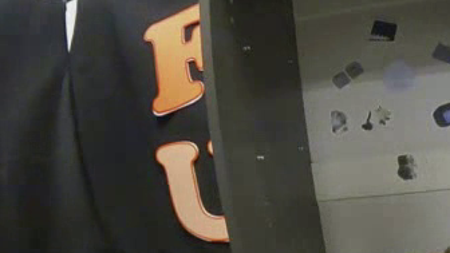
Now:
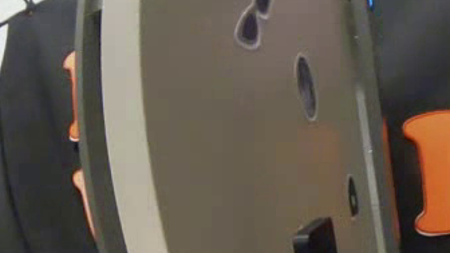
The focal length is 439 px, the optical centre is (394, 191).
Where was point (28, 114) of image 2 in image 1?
[105, 90]
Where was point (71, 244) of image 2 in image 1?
[150, 225]
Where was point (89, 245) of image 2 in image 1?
[171, 226]
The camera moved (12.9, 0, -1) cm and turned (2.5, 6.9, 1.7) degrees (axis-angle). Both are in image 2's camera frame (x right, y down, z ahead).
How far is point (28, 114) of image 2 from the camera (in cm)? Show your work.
Same point in image 1: (105, 90)
Lens distortion: too large to triangulate
Depth ≈ 94.1 cm
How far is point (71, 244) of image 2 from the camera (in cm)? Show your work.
Same point in image 1: (150, 225)
Lens distortion: too large to triangulate
Depth ≈ 97.0 cm
